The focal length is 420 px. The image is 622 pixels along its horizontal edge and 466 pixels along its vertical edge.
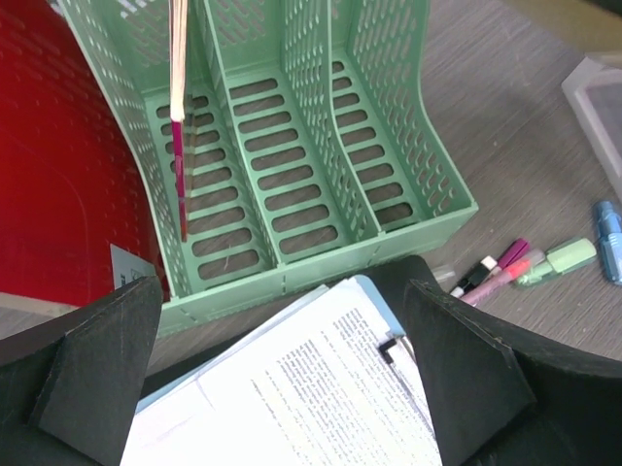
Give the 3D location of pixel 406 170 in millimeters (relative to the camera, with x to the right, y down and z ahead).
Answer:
(97, -64, 434)

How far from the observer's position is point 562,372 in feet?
0.22

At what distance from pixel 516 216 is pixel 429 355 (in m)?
0.36

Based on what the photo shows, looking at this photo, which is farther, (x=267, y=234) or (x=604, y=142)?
(x=604, y=142)

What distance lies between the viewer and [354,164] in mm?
445

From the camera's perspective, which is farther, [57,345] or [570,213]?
[570,213]

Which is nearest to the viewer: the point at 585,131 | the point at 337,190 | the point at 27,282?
the point at 27,282

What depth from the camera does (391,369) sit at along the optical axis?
0.35 metres

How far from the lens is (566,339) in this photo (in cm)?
39.3

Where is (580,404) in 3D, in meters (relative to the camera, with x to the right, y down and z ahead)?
(0.039, 0.025, 0.062)

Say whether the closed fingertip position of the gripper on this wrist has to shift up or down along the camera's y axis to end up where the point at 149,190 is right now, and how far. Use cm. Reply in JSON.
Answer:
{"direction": "up", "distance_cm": 5.1}

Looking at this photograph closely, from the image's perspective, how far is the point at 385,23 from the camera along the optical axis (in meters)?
0.38

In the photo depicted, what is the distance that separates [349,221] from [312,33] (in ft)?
0.54

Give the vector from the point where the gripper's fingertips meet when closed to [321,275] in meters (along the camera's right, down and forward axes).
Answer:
(0.019, 0.017, 0.204)

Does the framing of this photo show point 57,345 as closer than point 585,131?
Yes

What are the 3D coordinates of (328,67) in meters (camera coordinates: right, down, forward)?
(0.013, -0.126, 0.321)

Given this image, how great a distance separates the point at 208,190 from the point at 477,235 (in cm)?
27.2

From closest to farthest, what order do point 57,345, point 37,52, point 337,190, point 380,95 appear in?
point 57,345
point 37,52
point 337,190
point 380,95

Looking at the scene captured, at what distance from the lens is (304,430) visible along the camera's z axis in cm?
32.6

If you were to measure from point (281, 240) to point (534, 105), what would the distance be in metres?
0.33

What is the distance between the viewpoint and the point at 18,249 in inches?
8.18

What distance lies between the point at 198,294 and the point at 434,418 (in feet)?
0.69

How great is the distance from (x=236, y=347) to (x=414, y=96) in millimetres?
265

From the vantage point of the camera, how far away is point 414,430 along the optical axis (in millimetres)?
332

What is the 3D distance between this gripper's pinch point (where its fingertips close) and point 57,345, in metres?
0.08

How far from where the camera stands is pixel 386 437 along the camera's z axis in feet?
1.08

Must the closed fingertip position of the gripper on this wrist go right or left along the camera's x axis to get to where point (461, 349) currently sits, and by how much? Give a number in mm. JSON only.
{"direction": "right", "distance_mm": 47}
